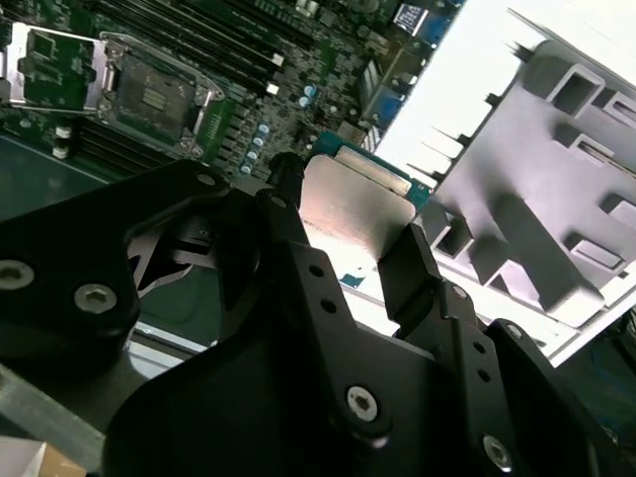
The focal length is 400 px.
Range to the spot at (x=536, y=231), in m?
Maybe 0.326 metres.
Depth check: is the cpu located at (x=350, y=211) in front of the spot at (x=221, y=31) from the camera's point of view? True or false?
true
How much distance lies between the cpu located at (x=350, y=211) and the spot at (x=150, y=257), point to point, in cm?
Roughly 7.6 centimetres in a straight line.
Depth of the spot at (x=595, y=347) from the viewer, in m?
Around 1.591 metres.
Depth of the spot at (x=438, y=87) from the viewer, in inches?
About 6.8 inches from the camera.
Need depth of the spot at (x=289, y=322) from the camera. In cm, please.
Depth: 7.9 centimetres.
